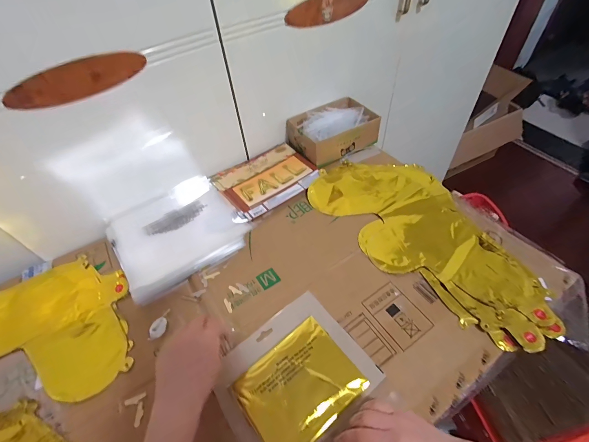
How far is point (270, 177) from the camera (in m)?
0.666
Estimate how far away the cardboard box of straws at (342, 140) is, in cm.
71.2
